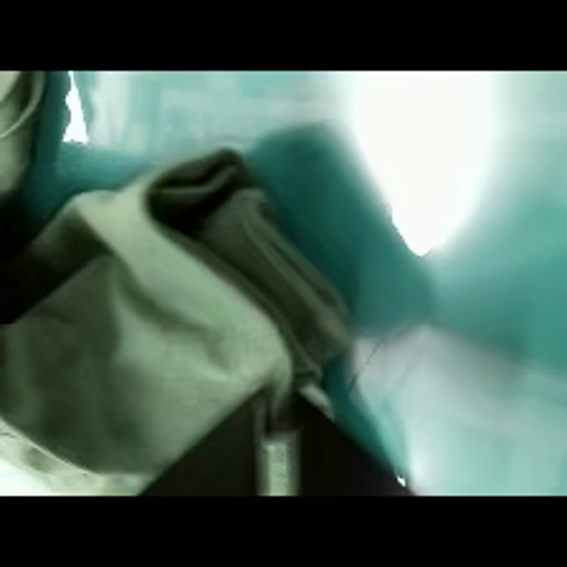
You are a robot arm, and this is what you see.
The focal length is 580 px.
Q: Give the depth of the spot at pixel (472,120) relative to the camera. Roughly is fine.
A: 13 centimetres.
Q: does the spot at pixel (340,446) sit further than 8 centimetres away from the lens
Return a boolean.
A: True
Q: What's the distance from my viewpoint to the spot at pixel (345,464)? Roughly is fine.
A: 12 centimetres.
Q: Between the spot at pixel (350,148) and the spot at pixel (239,436), what's the distance? Roughly is fine.
A: 8 centimetres.
Q: Report the depth value at the spot at pixel (239,436). Roughly is fine.
A: 13 centimetres.
Q: What depth does the camera see the spot at pixel (350,148) at? Roughly is fine.
A: 15 centimetres.
